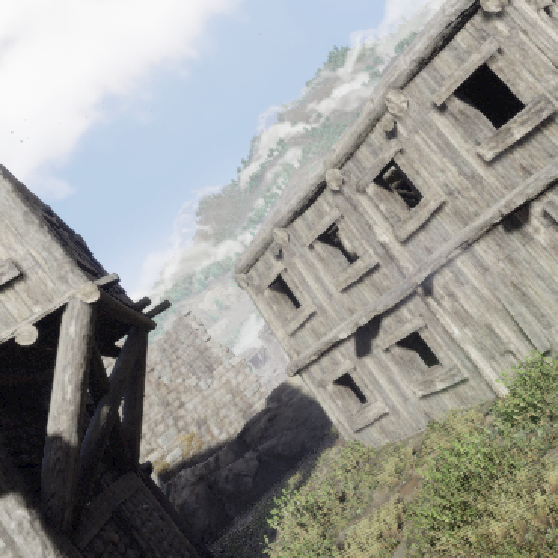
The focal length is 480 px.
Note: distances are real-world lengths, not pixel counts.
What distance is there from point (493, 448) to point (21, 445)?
23.7 ft

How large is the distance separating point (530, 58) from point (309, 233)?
5.67m

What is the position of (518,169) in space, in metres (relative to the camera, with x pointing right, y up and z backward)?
(3.75, 1.70, -6.90)

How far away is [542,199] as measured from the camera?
6805mm

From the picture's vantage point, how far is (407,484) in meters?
8.81

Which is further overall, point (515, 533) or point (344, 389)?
point (344, 389)

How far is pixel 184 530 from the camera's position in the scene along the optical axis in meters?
14.3

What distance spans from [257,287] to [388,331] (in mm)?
3749

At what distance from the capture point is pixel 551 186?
658 centimetres

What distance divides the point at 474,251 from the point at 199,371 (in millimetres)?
23501

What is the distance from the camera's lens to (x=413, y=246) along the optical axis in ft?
29.0

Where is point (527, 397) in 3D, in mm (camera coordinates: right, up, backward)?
(3850, -1810, -7250)

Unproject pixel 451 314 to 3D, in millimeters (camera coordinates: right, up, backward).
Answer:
(3264, -646, -8807)

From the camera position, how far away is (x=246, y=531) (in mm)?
13978

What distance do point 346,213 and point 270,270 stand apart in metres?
2.90

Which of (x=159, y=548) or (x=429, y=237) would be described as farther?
(x=159, y=548)

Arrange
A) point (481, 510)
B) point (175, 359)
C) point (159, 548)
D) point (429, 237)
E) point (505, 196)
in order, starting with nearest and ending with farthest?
point (481, 510), point (505, 196), point (429, 237), point (159, 548), point (175, 359)

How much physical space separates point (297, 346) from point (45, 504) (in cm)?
605

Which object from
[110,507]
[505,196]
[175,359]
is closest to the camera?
[505,196]

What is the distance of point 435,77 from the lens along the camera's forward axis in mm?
7174

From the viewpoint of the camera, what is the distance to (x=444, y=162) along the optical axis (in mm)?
7687

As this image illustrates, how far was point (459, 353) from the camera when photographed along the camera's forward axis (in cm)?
907

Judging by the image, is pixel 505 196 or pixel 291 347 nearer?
pixel 505 196
